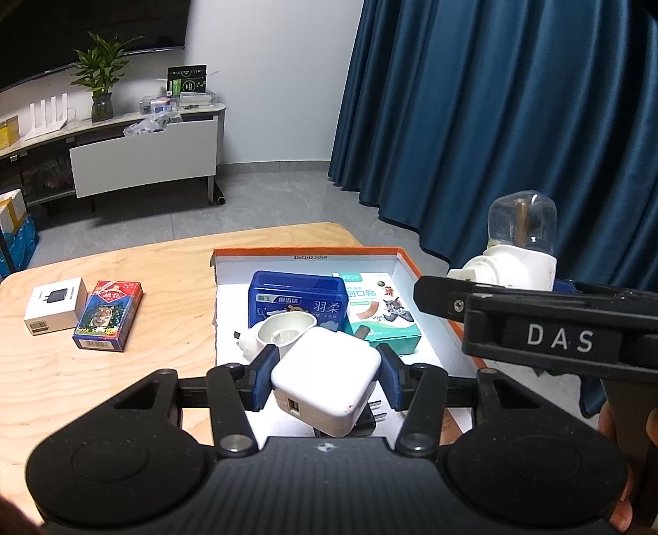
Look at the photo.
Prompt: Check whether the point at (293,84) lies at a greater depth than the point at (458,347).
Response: Yes.

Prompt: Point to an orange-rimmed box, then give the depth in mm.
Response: (407,264), 343 mm

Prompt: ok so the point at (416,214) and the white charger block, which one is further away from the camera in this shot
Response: The point at (416,214).

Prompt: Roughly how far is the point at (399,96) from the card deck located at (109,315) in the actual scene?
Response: 1349 mm.

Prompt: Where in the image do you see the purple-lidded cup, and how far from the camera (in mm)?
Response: There isn't a purple-lidded cup in this view.

